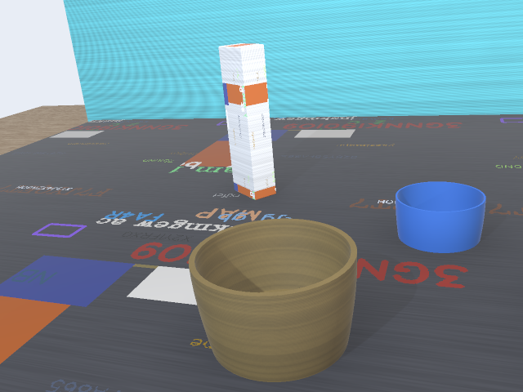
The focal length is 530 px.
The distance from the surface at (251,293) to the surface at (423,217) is 6.6 in.
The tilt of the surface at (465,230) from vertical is 4°.
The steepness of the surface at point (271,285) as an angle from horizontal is 79°.
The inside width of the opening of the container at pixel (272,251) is 3.1 in.
